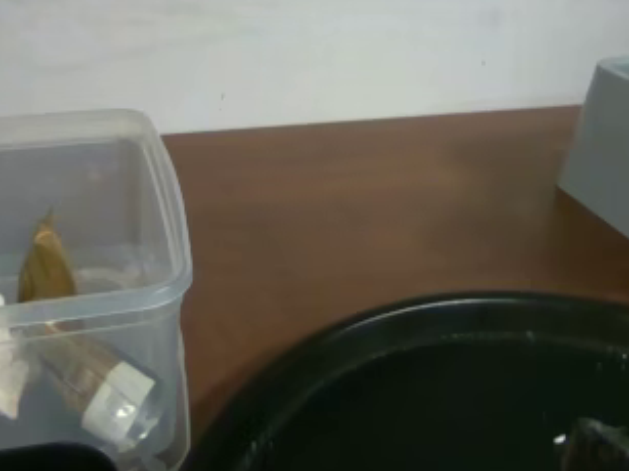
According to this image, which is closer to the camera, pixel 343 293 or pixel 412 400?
pixel 412 400

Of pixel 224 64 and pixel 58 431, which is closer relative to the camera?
pixel 58 431

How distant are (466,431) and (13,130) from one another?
0.958 ft

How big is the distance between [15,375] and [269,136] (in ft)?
1.39

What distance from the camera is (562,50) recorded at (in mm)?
698

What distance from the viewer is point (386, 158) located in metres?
0.60

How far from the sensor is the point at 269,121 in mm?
640

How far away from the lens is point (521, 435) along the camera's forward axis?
32.8cm

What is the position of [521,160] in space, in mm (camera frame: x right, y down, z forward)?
(182, -67, 612)

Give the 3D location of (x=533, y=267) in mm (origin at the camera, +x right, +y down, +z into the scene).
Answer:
(146, 21, 466)

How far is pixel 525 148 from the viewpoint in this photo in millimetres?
635

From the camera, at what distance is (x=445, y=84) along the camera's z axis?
0.68m

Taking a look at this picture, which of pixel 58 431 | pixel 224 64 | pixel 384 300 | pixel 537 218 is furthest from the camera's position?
pixel 224 64

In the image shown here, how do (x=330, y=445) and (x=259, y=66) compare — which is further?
(x=259, y=66)

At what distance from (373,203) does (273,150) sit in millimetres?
121

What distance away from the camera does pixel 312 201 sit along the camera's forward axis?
0.53 meters

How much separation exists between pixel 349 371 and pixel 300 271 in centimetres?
10.4

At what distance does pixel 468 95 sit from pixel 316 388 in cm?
44.2

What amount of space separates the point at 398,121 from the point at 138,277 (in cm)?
35.8

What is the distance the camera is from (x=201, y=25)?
1.880ft

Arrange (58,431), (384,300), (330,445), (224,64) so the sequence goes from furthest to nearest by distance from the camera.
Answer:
(224,64)
(384,300)
(330,445)
(58,431)

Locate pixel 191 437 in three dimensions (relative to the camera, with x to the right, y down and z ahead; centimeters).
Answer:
(-5.9, 9.6, 31.4)

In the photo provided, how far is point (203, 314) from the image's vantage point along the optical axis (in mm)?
395
